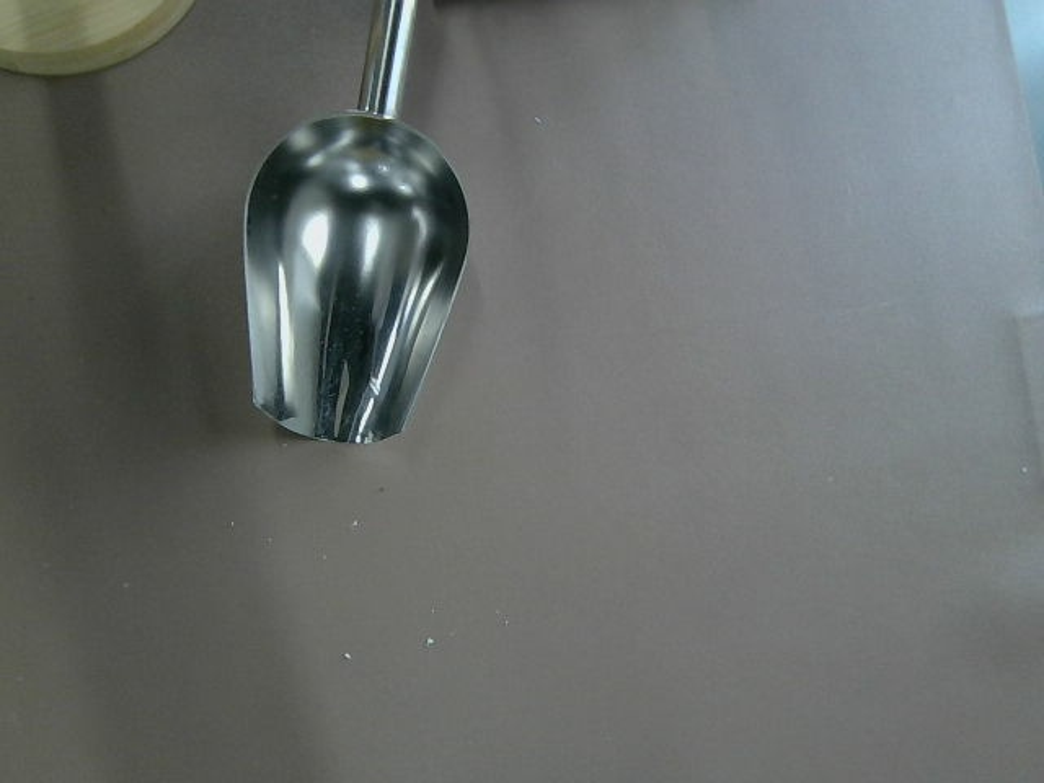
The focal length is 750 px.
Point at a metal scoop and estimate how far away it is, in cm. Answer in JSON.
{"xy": [356, 211], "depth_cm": 34.1}
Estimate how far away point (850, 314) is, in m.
0.404
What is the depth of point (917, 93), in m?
0.414
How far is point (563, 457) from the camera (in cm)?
38.0
